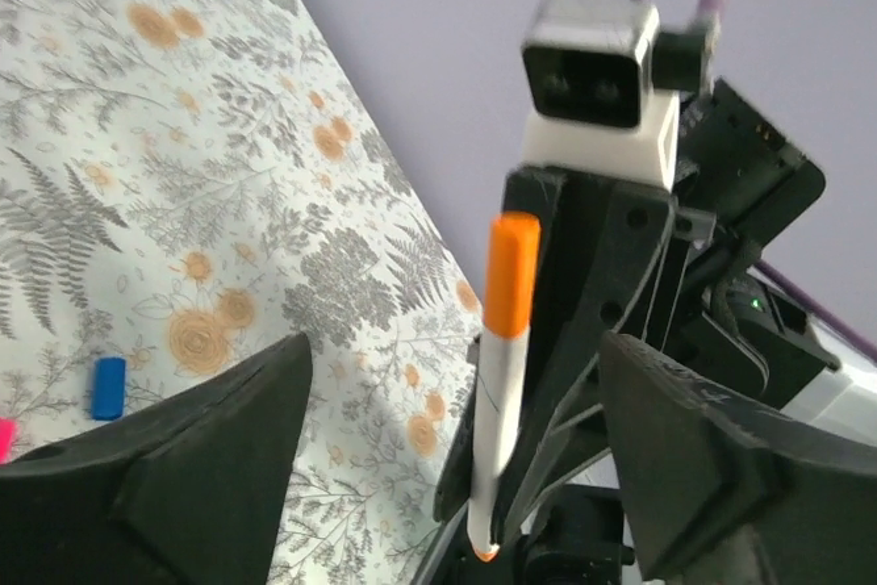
Measured sideways from the fingers, the position of the table cover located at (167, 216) is 202mm left.
With respect to the fingers, the blue pen cap is located on the left.
Moving straight along its axis, the tool tip reaches the level of the table cover after 195mm.
